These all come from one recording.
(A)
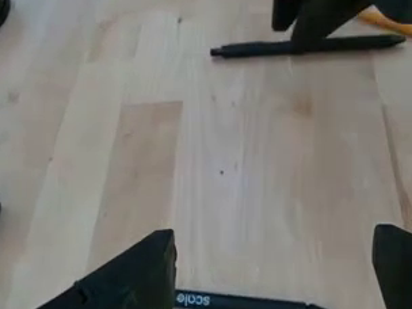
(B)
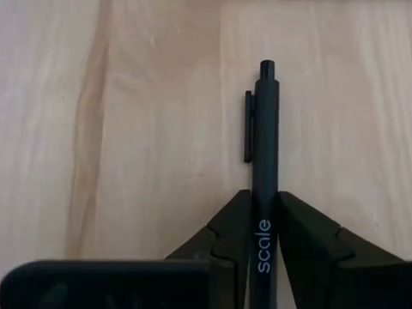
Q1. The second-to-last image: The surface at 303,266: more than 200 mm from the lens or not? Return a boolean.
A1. true

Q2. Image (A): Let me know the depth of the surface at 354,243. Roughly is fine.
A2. It's 241 mm away.

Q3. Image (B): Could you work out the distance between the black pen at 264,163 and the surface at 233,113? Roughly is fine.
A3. Just about 27 mm.

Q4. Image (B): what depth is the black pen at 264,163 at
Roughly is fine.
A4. It's roughly 99 mm from the lens.

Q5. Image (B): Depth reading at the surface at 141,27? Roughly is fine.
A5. It's about 123 mm away.

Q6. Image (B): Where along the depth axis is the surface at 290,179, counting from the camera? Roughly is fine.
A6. Around 108 mm.

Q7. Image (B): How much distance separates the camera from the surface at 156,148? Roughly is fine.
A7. Looks like 115 mm.

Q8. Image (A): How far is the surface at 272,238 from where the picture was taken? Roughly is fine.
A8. The depth is 253 mm.

